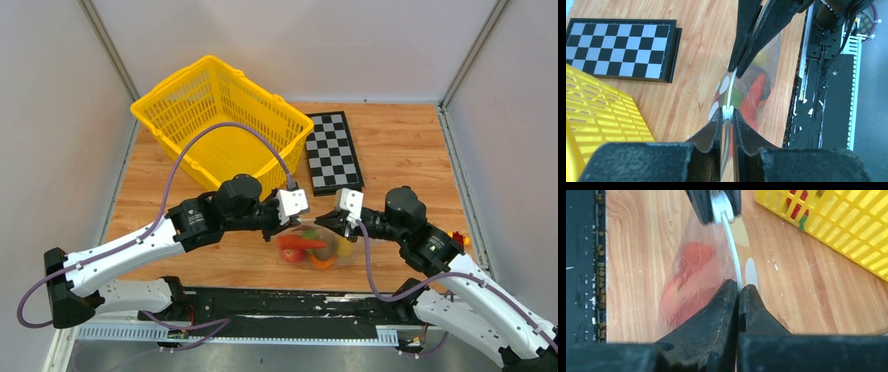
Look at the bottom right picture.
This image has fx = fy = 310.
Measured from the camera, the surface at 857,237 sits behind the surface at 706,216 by 22.1 centimetres.
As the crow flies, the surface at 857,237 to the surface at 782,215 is 10.5 centimetres.
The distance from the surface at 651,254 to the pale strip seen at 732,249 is 26.3 centimetres.
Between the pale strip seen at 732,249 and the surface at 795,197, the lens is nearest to the pale strip seen at 732,249.
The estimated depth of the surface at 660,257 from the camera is 39.8 centimetres.
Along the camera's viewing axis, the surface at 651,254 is 39.7 centimetres out.
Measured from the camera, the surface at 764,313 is 10.5 centimetres away.
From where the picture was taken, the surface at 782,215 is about 42.4 centimetres away.
